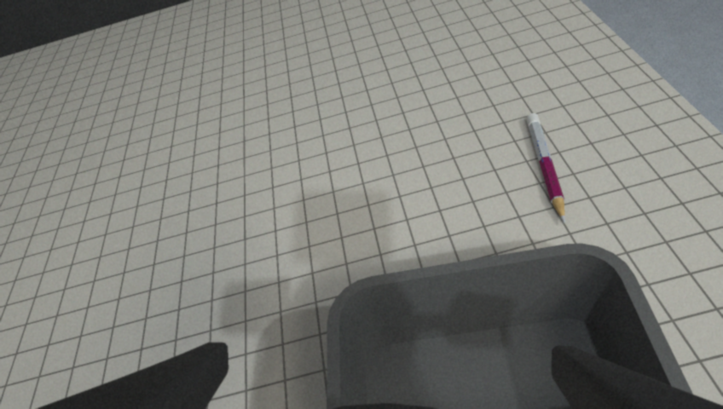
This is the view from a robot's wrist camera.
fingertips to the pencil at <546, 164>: 11.6 cm right, then 4.6 cm up, then 25.2 cm forward.
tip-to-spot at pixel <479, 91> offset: 8.3 cm right, then 10.9 cm up, then 34.7 cm forward.
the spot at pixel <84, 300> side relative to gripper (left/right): Left.
